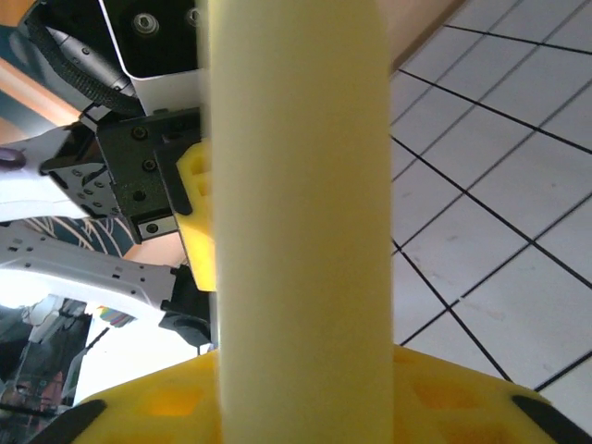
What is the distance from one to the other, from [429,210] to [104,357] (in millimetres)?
816

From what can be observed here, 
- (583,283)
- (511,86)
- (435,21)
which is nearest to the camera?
(583,283)

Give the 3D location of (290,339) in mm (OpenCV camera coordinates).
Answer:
(-1, 17, 55)

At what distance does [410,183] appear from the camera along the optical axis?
0.49m

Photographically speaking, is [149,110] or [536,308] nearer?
[149,110]

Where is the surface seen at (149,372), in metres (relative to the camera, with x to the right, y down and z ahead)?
(-0.278, 0.278, 0.690)

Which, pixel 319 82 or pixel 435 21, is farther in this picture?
pixel 435 21

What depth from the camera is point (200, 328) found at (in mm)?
448

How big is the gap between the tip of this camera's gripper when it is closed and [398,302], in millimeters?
338

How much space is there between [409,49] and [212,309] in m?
0.56

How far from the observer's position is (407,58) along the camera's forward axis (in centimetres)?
64.1

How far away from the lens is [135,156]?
6.23 inches

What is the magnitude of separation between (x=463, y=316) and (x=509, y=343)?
46mm

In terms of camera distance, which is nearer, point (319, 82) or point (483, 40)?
point (319, 82)

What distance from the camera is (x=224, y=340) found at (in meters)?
0.06

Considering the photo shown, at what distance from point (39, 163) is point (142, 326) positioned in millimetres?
606

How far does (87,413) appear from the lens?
0.06 meters

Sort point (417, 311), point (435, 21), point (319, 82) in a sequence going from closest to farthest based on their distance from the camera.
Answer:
point (319, 82) → point (417, 311) → point (435, 21)

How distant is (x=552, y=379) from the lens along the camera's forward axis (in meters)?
0.28

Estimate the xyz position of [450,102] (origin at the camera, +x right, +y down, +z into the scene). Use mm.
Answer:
(218, -175, 514)

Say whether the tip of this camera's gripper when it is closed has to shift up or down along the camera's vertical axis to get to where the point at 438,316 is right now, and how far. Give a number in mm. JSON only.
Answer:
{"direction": "down", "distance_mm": 58}

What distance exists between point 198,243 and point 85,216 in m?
0.20

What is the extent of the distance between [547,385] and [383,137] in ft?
1.05

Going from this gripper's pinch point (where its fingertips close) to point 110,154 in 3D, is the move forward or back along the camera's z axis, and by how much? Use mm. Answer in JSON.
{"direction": "forward", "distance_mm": 62}

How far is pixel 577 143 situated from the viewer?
0.36 m

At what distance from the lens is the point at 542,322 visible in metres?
0.31

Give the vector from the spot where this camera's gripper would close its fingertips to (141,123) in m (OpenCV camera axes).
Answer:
(-0.066, -0.077, 0.059)
